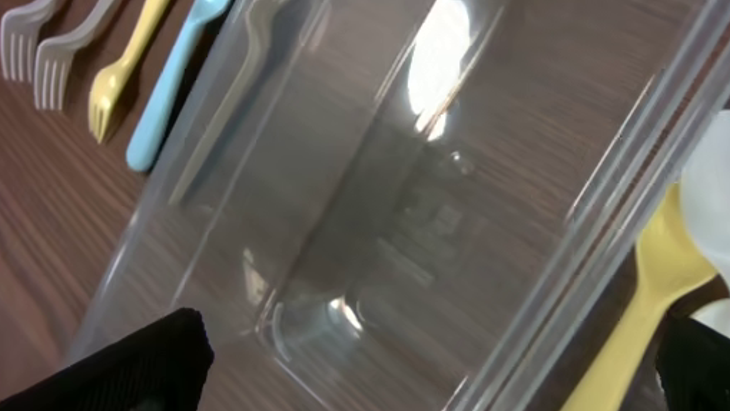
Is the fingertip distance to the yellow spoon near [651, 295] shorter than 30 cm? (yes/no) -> yes
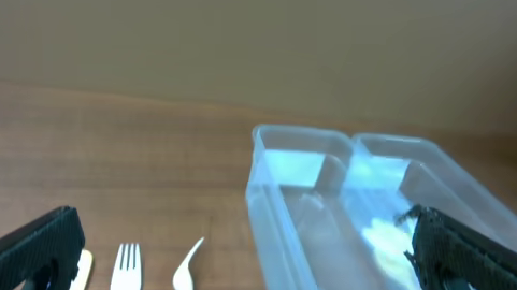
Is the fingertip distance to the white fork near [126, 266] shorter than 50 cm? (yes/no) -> yes
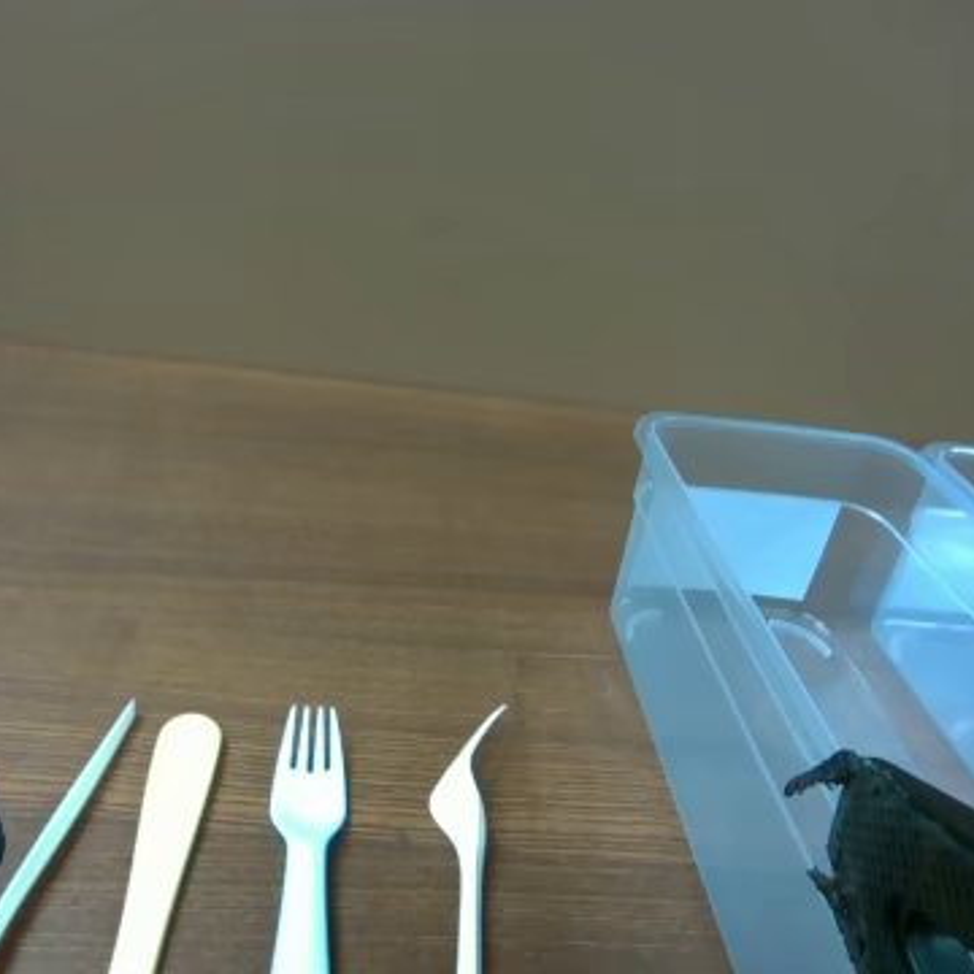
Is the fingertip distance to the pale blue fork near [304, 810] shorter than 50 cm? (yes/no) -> yes
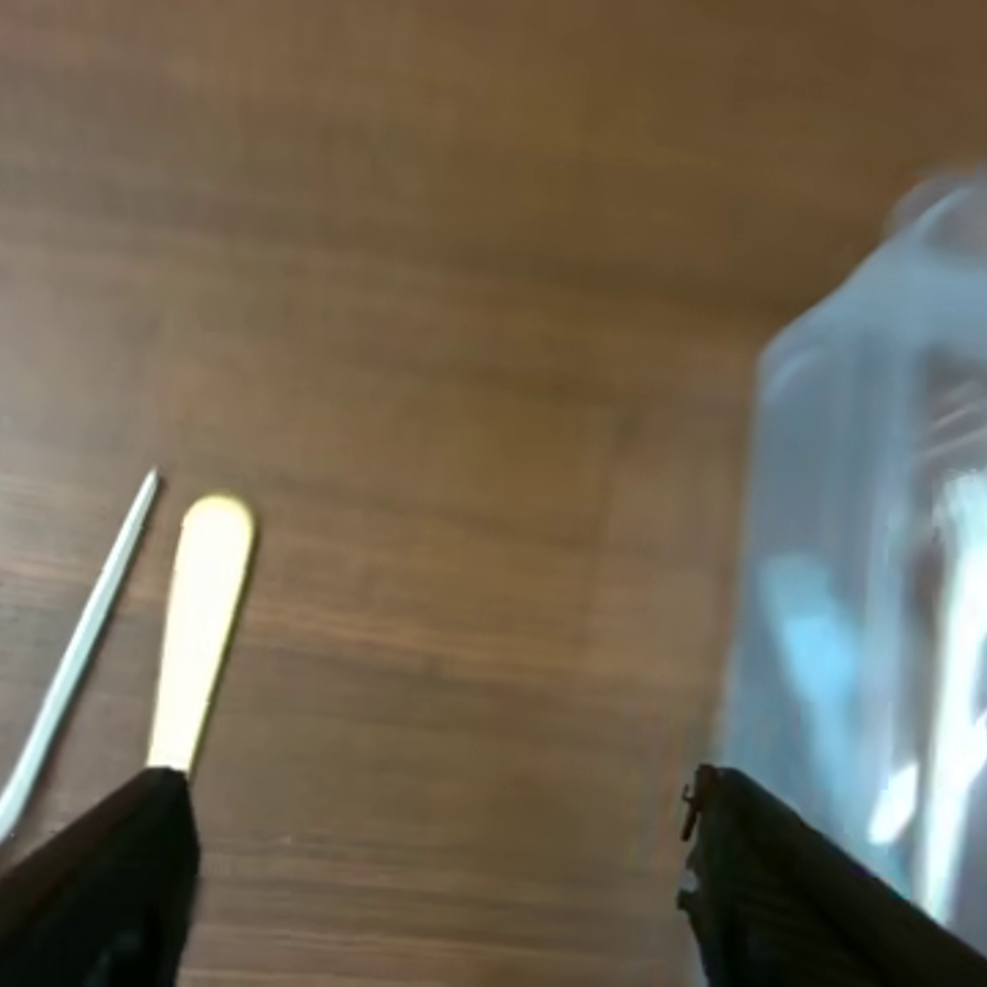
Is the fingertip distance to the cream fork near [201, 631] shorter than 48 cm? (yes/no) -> yes
